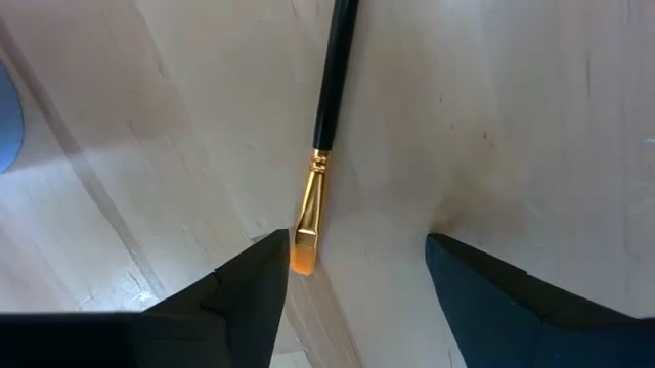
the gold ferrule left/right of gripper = left
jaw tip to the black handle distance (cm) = 5
